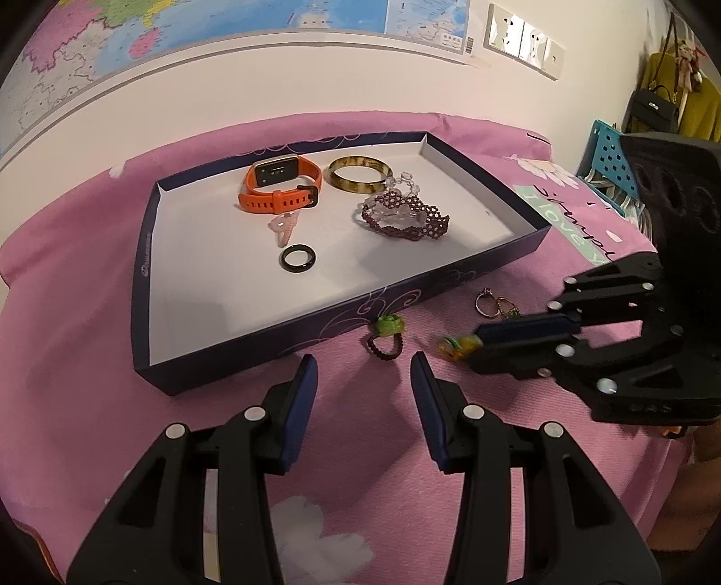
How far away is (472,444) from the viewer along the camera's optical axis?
6.7 cm

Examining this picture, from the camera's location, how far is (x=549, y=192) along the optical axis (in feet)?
0.997

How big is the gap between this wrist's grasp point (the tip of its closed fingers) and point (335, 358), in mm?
15

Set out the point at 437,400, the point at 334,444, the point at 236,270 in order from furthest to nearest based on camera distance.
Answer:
the point at 236,270
the point at 334,444
the point at 437,400

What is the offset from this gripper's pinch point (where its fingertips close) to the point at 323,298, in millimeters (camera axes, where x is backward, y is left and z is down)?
(-28, 23, -30)

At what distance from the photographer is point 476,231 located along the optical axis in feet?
0.720

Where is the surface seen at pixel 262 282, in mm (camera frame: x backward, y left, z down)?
(-160, 61, -5)

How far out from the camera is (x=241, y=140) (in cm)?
24.9

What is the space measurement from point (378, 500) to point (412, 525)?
0.020m

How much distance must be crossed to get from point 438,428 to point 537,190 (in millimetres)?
353

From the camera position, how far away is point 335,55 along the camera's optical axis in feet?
0.772

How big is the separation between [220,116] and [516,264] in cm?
33.3

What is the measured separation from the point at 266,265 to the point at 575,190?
0.482 m

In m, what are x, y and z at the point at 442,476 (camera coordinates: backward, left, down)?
(-0.102, -0.036, 0.085)

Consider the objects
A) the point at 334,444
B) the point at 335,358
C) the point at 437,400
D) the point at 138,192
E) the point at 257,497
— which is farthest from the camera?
the point at 138,192

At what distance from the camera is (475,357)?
12.5 centimetres

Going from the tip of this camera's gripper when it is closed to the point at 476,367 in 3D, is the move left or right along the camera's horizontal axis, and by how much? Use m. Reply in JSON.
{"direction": "right", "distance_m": 0.057}

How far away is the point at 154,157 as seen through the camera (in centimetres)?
21.1

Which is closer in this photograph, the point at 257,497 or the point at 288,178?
the point at 257,497

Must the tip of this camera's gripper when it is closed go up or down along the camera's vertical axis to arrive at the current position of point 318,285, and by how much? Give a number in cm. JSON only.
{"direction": "up", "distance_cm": 3.8}

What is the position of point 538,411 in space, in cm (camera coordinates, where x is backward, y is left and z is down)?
(-12.3, -9.9, 6.9)

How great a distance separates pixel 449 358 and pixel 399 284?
0.050 m

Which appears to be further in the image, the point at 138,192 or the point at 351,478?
the point at 138,192

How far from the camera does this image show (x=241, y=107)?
0.238 m

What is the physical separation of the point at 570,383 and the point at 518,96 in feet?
1.770

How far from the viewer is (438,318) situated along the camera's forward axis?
6.31 inches

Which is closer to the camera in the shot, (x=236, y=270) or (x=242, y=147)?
(x=236, y=270)
